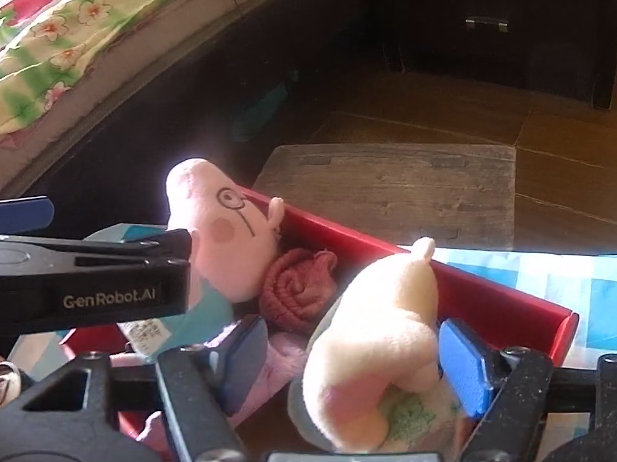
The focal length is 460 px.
Would the red box located at <506, 316> get closer to the centre if the camera's view shifted left?
No
Where would you grab the red box located at <506, 316>, its left or right side, to pull it out toward the nearest side edge of the image?
Right
